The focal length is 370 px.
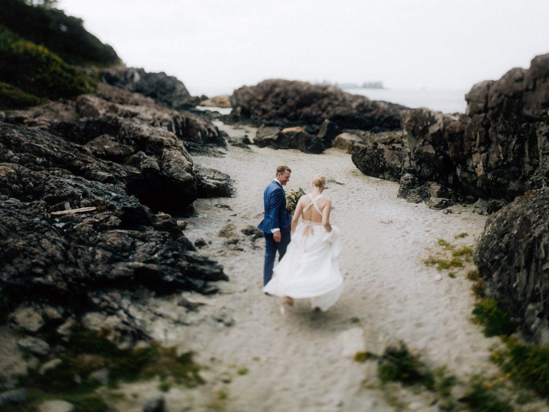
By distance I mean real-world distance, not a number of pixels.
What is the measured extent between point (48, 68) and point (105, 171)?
25.4 meters

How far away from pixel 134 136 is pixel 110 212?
10021mm

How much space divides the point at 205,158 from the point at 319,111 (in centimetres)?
2642

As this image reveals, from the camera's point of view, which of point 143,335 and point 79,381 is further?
point 143,335

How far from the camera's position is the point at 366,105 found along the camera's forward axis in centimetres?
5010

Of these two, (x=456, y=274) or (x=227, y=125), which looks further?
(x=227, y=125)

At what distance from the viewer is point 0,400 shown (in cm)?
579

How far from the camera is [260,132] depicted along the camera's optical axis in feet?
120

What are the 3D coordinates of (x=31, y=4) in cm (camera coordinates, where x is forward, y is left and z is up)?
(5283, 3388, 2813)

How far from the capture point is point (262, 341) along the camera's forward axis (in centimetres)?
791

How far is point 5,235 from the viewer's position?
30.7 ft

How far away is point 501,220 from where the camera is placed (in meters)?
11.3

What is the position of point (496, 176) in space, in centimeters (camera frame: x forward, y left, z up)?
(1546, -940, 125)

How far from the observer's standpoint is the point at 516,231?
10.0 meters

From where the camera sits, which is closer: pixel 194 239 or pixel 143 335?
pixel 143 335

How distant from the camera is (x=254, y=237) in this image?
44.6 feet

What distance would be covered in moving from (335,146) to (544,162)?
22.8 meters

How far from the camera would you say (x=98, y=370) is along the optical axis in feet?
22.4

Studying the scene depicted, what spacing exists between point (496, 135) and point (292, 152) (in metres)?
18.9

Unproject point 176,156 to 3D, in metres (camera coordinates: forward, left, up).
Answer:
(18.21, 4.77, 2.40)

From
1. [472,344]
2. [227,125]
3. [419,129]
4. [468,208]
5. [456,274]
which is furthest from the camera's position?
[227,125]

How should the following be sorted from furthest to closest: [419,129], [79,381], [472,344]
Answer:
1. [419,129]
2. [472,344]
3. [79,381]

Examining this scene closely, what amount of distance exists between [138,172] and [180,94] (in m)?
65.3
